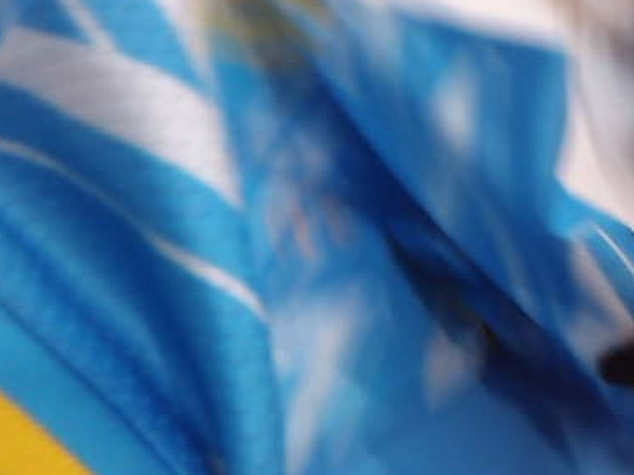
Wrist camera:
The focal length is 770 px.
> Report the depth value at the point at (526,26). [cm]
65.2cm
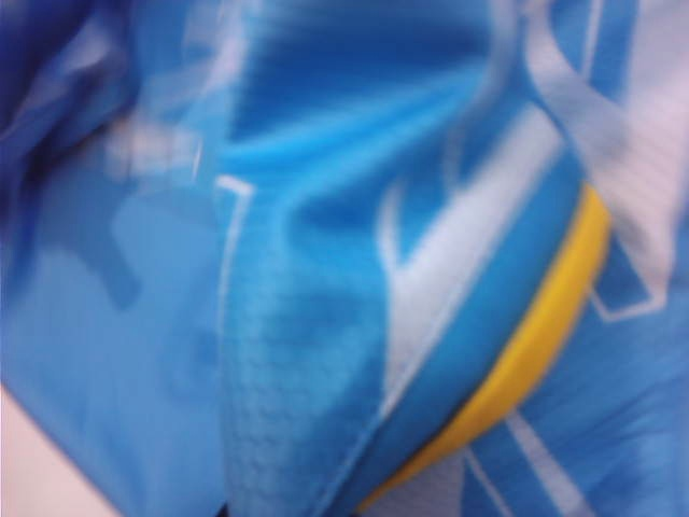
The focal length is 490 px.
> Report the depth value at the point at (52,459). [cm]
25.5cm
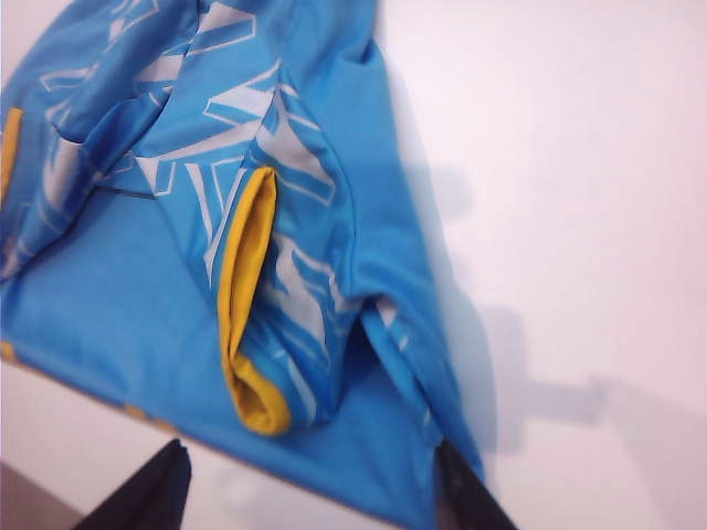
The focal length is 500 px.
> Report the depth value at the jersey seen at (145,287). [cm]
32.1cm
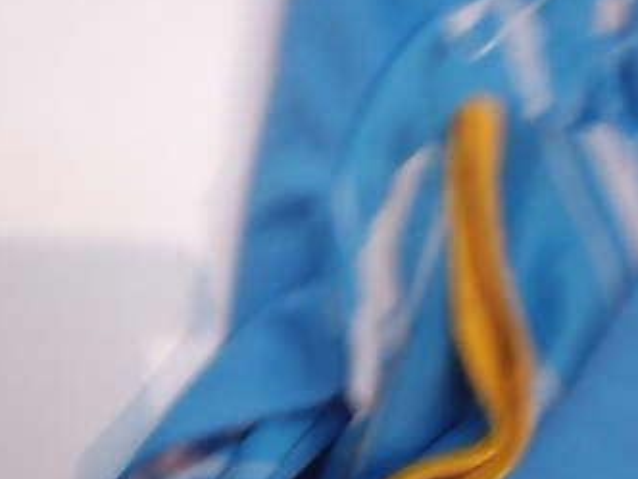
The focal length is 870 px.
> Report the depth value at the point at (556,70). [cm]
31.3cm
